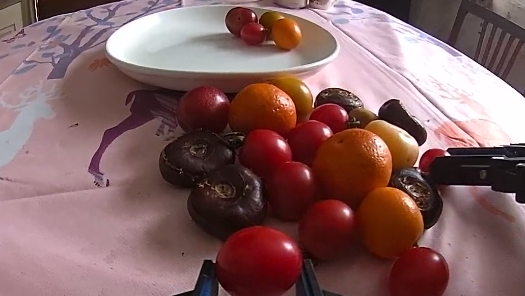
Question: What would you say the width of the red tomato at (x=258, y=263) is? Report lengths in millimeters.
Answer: Around 28 millimeters

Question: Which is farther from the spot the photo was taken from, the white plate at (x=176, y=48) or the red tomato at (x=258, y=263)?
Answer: The white plate

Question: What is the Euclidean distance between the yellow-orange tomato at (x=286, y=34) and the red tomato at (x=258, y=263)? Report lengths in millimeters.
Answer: Around 308 millimeters

